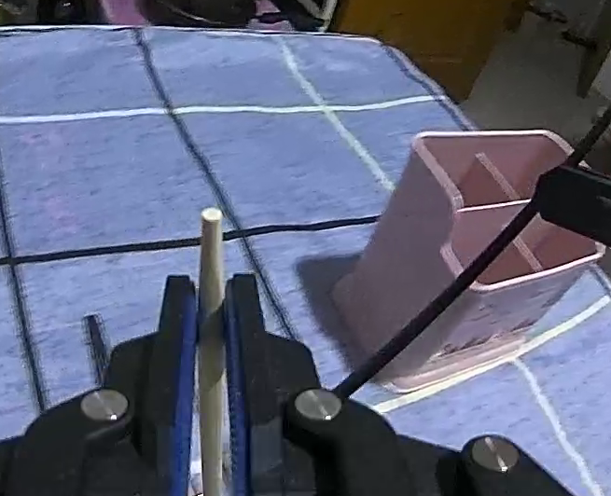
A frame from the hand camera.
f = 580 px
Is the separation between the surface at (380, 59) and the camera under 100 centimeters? yes
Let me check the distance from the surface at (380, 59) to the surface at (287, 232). 35.3 centimeters
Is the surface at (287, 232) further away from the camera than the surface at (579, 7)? no
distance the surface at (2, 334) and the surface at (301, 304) 19.7 centimeters
